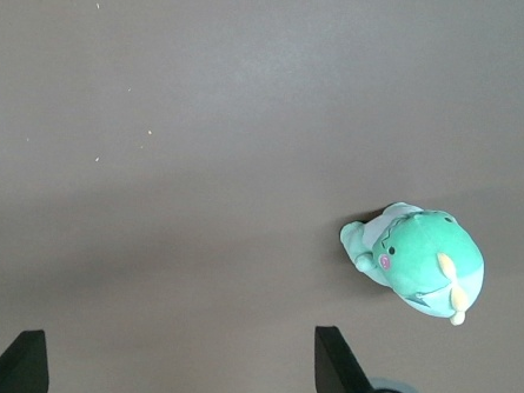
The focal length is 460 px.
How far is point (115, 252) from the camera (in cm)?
63.8
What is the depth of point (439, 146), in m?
0.617
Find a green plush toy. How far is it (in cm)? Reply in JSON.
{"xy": [413, 251], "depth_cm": 46.4}
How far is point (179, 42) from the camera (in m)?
0.601
